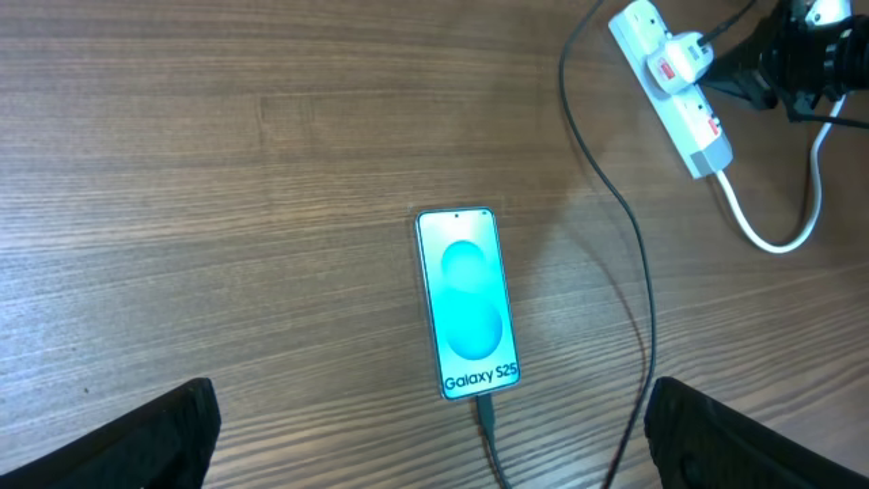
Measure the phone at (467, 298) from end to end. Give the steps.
Physical size: about 14.3 cm
Edge pixels: (453, 210), (482, 391)
Size in pixels = sqrt((482 - 453)^2 + (391 - 210)^2) = 183 px
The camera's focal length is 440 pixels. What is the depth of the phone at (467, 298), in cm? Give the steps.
Distance from the camera = focal length * physical size / size in pixels = 440 * 14.3 / 183 = 34.4 cm
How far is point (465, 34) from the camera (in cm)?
40.3
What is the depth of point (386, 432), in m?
0.313
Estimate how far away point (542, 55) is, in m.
0.436
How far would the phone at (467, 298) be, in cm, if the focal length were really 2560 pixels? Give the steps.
Distance from the camera = focal length * physical size / size in pixels = 2560 * 14.3 / 183 = 200.0 cm
